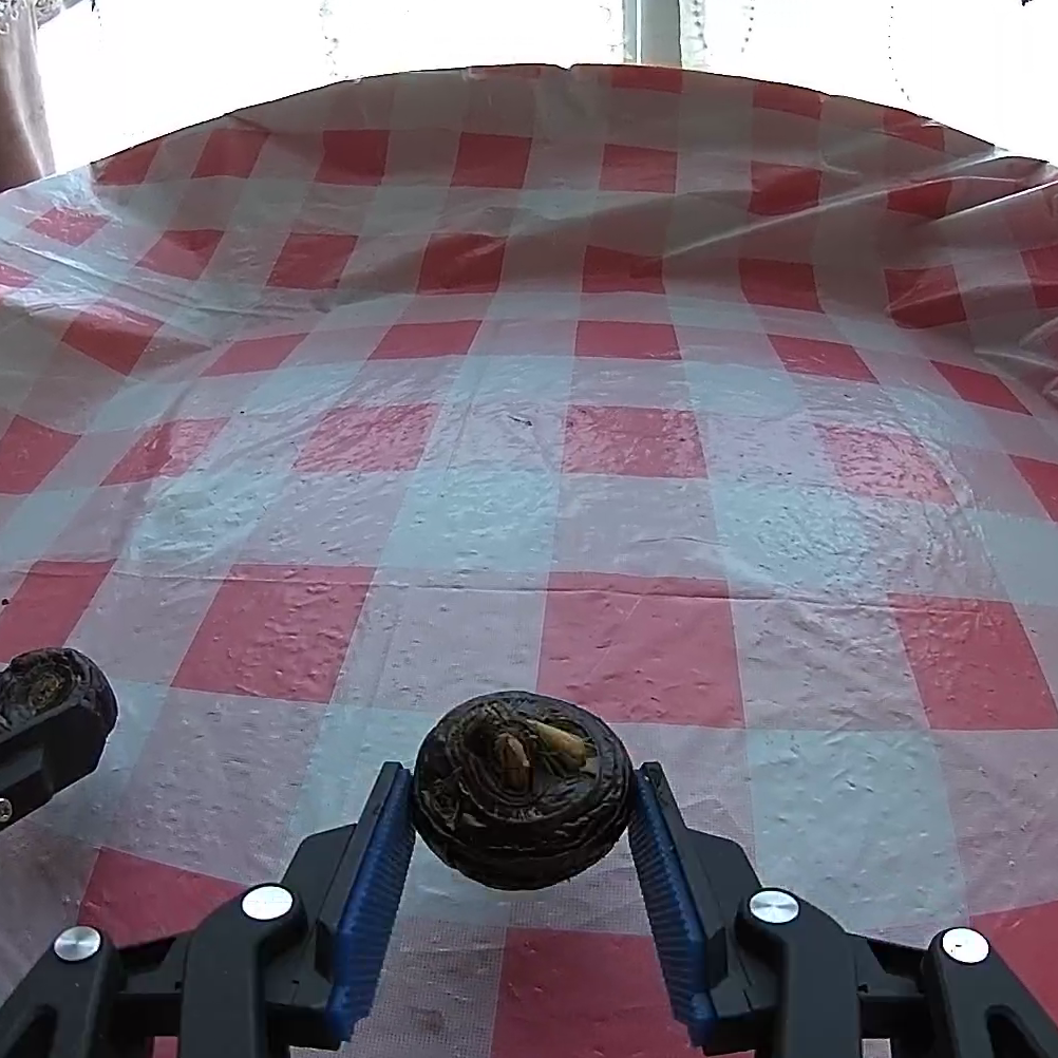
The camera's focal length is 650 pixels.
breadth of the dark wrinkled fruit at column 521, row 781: 38 millimeters
